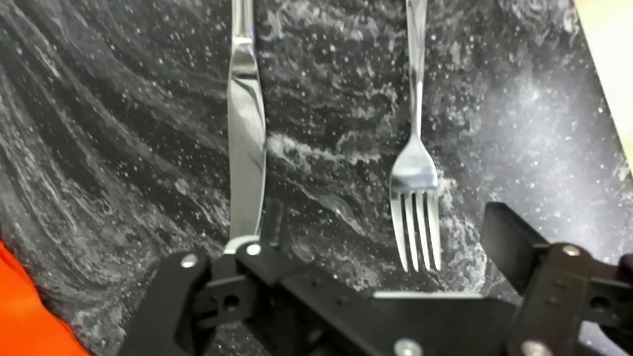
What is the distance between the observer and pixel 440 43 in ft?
0.625

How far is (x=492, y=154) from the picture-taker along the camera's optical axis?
0.203 meters

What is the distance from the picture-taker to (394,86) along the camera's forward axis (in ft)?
0.642

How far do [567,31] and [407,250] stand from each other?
14.4 cm

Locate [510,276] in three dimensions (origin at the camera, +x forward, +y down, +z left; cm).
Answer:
(13.8, 3.7, -7.3)

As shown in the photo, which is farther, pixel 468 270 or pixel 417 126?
pixel 468 270

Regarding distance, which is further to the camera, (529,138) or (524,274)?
(529,138)

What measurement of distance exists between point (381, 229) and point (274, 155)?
7.6cm

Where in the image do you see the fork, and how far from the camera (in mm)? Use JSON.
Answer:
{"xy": [415, 170], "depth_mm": 203}

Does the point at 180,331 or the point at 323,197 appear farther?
the point at 323,197

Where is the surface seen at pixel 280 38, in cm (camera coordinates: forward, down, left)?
(19.1, -7.4, 2.0)

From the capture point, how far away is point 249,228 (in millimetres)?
214

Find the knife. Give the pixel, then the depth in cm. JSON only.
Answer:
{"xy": [247, 124], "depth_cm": 19.7}

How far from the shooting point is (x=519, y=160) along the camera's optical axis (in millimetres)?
204

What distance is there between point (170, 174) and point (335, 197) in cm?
9.6

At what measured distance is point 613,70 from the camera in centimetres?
19.2

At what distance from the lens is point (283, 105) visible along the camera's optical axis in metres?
0.199

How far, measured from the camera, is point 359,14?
0.188 m

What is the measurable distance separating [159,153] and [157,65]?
4.8cm
